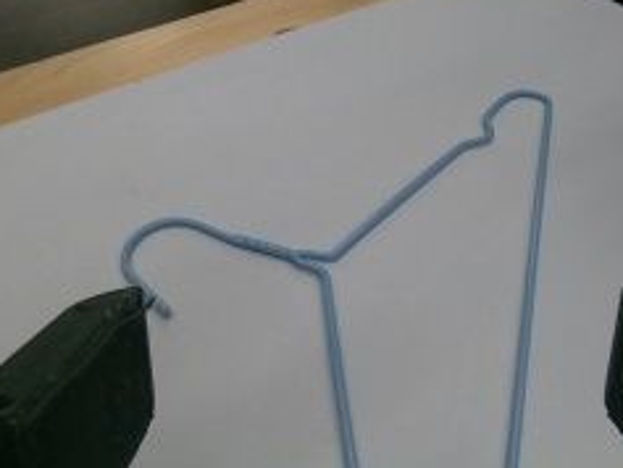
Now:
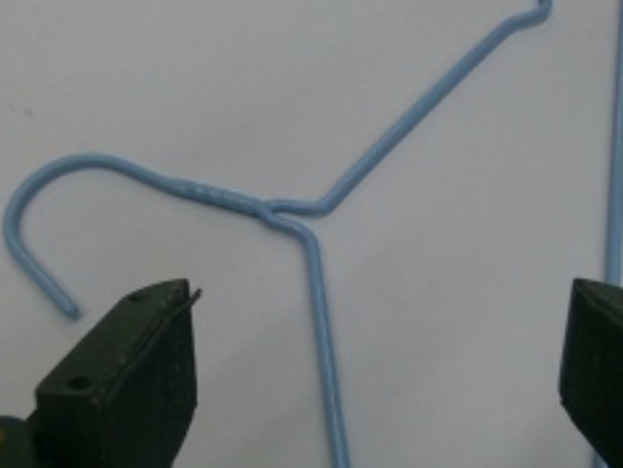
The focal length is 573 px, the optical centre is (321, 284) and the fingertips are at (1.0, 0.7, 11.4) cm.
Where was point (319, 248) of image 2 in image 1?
[331, 282]
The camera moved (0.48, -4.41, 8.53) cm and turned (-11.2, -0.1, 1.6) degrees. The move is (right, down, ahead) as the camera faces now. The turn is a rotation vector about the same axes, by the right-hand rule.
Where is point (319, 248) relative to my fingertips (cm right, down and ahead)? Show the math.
Same point in image 1: (331, 282)
Lens distortion: small
With the camera's turn undone = (331, 282) rotated by (11.2, 0.1, -1.6) degrees = (331, 168)
Parallax in y = 168 − 248 = -80 px
Pixels from centre = 168 − 284 = -116 px
Depth = (focal length × move down − pixels from centre × move ahead) ÷ parallax = (573 × (-4.41) − (-116) × 8.53) ÷ (-80) = (-2526.93 − (-989.48)) ÷ (-80) = -1537.45 ÷ (-80) = 19.2 cm
Right of the camera = (x − centre x) × depth ÷ focal length = (319 − 321) × 19.2 ÷ 573 = -0.1 cm
Down from the camera = (y − centre y) × depth ÷ focal length = (248 − 284) × 19.2 ÷ 573 = -1.2 cm
Offset = (right, down, depth) − fingertips = (-0.1, -1.2, 19.2) − (1.0, 0.7, 11.4) = (-1.1, -1.9, 7.8) cm
If I closed now, would that point be between the fingertips? no
